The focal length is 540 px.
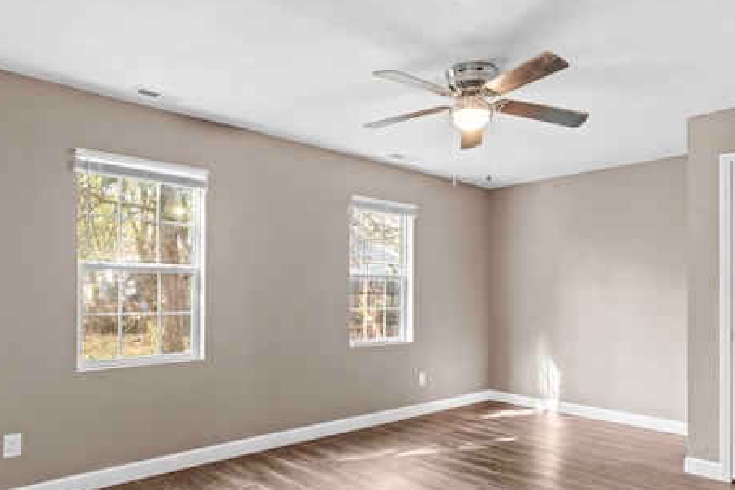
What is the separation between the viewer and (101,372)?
11.7 ft

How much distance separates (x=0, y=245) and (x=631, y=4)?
3541 millimetres

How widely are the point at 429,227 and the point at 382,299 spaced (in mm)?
968

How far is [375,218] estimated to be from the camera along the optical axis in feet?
17.6

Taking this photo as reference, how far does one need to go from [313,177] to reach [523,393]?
3.36m

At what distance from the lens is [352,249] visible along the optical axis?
16.9 ft

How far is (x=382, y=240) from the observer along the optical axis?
540 cm

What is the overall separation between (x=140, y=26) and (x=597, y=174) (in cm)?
438

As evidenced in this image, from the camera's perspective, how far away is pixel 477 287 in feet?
20.5

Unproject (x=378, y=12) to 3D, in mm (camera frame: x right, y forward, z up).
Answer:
(55, 2495, 1051)

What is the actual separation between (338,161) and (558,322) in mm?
2872

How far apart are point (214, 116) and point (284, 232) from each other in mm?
1065

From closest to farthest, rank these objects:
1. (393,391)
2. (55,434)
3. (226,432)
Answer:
1. (55,434)
2. (226,432)
3. (393,391)

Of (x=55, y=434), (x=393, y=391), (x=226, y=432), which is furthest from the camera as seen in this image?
(x=393, y=391)

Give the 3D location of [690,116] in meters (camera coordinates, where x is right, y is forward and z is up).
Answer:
(2.30, 3.79, 0.92)

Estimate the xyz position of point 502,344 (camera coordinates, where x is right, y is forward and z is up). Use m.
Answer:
(1.57, 6.21, -1.16)

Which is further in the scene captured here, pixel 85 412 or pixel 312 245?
pixel 312 245

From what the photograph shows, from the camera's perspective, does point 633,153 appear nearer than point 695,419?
No

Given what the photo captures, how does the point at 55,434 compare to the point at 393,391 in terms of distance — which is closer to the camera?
the point at 55,434

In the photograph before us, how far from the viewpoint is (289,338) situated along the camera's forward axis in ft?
14.9

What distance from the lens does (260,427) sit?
431 centimetres

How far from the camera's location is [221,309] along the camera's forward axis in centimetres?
415

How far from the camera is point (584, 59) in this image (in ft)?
9.57
